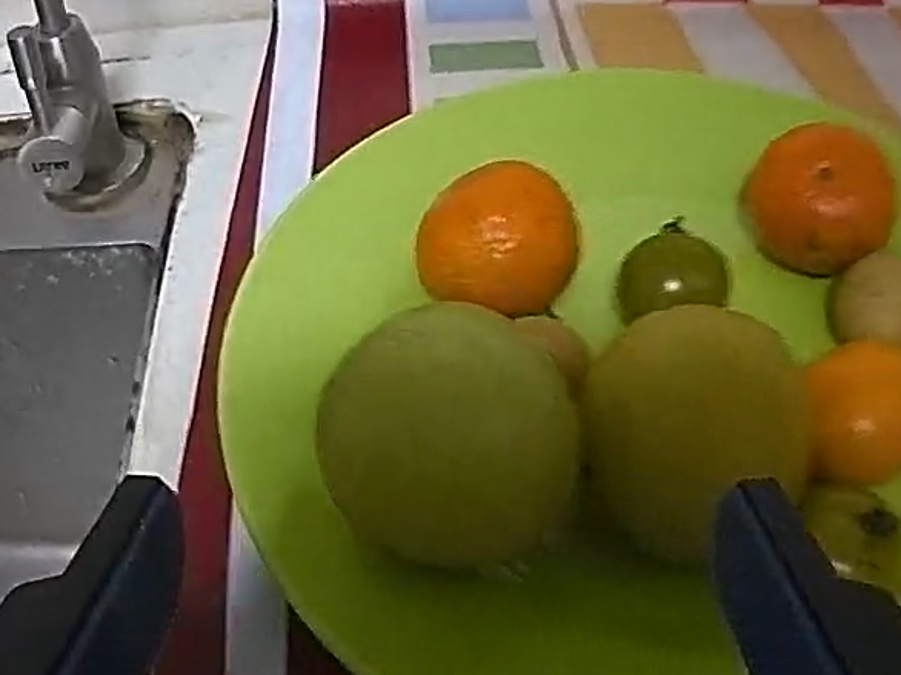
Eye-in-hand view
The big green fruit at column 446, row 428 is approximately 47 mm in width.
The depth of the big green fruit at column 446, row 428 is 160 mm.
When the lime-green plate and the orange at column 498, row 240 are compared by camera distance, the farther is the orange.
